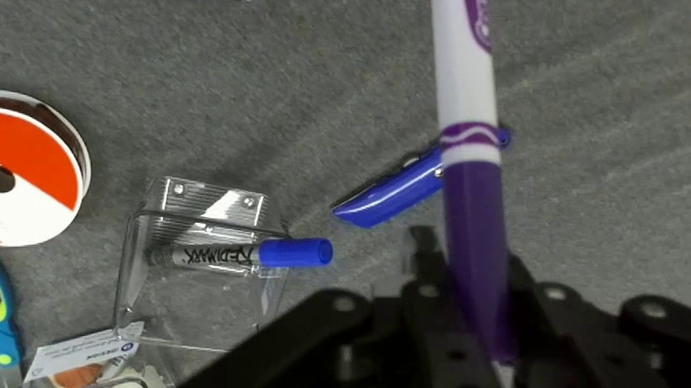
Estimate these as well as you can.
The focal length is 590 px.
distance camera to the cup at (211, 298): 48.3 cm
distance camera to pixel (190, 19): 37.6 cm
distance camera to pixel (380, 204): 44.3 cm
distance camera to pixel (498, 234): 14.0 cm
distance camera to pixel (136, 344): 46.1 cm
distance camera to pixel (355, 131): 42.9 cm
